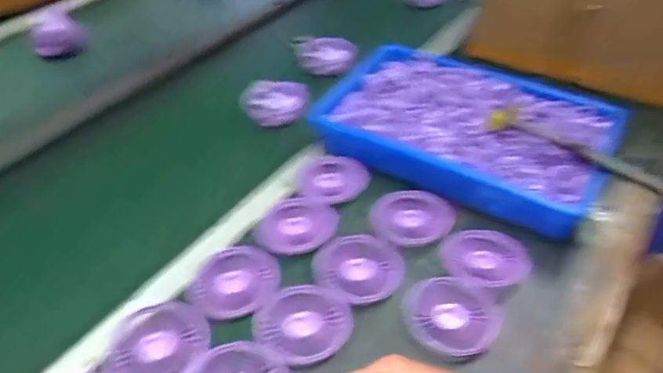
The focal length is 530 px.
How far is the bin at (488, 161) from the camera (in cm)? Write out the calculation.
Opposite edges: (339, 81), (605, 180)
True span: about 40.7 cm
Apparent span = sqrt((605 - 339)^2 + (180 - 81)^2) = 284 px
Distance = focal length * true span / apparent span = 530 * 40.7 / 284 = 76.0 cm
